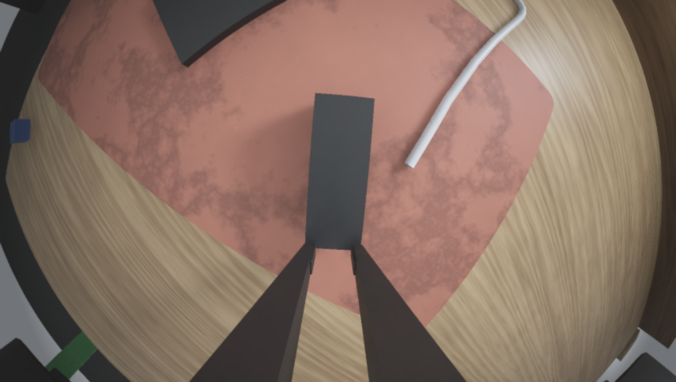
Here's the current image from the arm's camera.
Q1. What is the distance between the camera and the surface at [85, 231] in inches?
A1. 6.1 inches

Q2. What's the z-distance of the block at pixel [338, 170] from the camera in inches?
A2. 5.0 inches

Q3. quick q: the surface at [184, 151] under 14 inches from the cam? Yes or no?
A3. yes

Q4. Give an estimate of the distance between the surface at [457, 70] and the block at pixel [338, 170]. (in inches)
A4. 4.6 inches

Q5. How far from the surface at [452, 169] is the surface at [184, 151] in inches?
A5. 7.5 inches

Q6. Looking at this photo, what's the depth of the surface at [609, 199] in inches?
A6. 7.1 inches

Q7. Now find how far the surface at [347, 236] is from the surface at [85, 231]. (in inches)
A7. 10.5 inches

